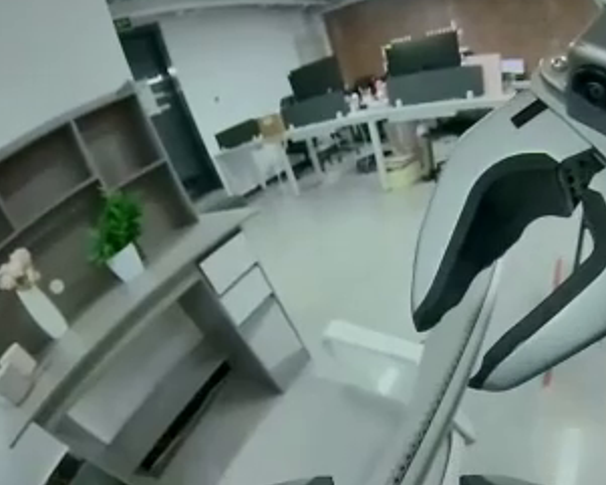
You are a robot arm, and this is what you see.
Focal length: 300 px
What distance is the point at column 141, row 168 from the camera at? In metres, please. A rough figure will do. Answer: 1.3 meters
Is the distance from the camera to the point at column 178, row 111 greater than the distance to the point at column 528, row 421? Answer: yep
Camera distance of the point at column 270, row 258? In metres, please. A rough figure will do. Answer: 2.6 meters
So how far is the point at column 528, row 421 from the point at column 542, row 331? In metres, please. A rough figure will do. Answer: 1.0 meters
Depth check: which is nearer the camera, the point at column 180, row 288 or the point at column 542, row 331? Answer: the point at column 542, row 331
How much is the distance from the point at column 180, row 288 to the point at column 270, row 258? In metres, please. A rough figure will do. Answer: 1.6 meters
How far away from the viewer does the point at column 274, row 242 sit? In metres, please. A rough figure will do. Answer: 2.9 meters
